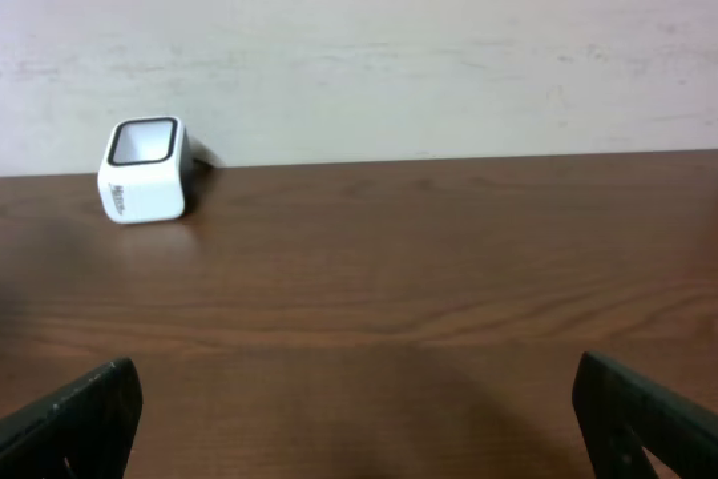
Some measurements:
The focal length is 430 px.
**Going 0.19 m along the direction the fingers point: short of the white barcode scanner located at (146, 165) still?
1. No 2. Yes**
2

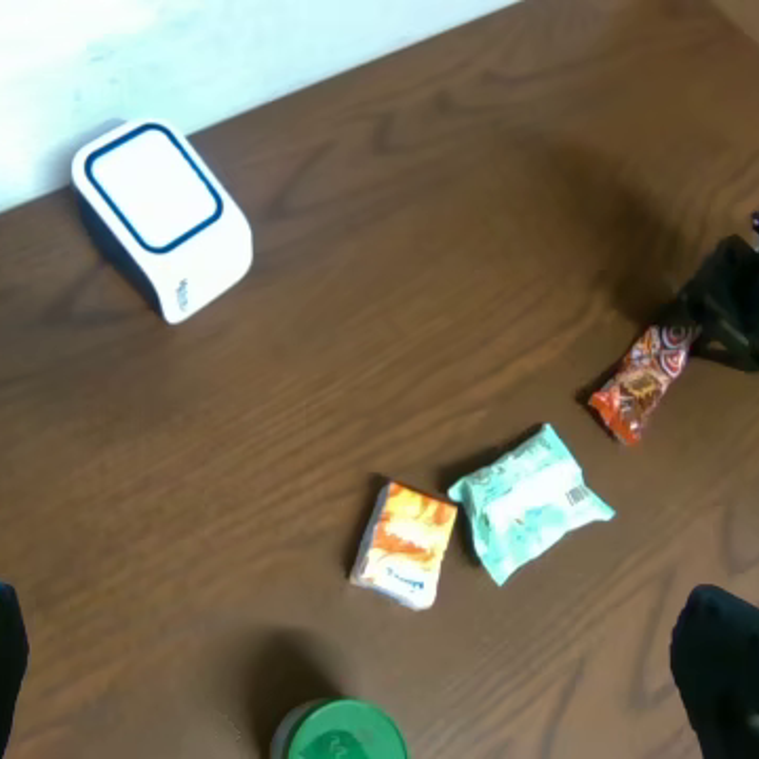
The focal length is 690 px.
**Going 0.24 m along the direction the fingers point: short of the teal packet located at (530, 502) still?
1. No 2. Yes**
2

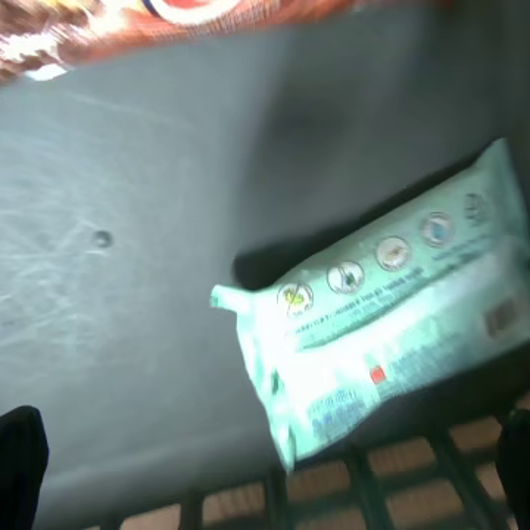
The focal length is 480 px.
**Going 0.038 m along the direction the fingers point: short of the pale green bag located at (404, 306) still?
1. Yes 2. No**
1

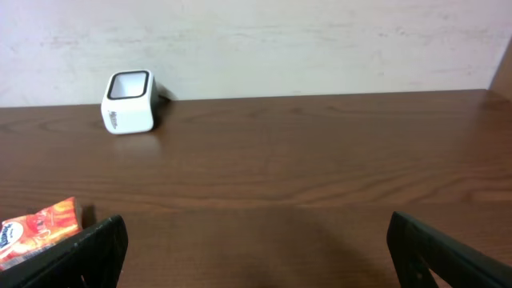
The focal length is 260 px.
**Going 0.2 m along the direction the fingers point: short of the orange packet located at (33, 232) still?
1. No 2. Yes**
1

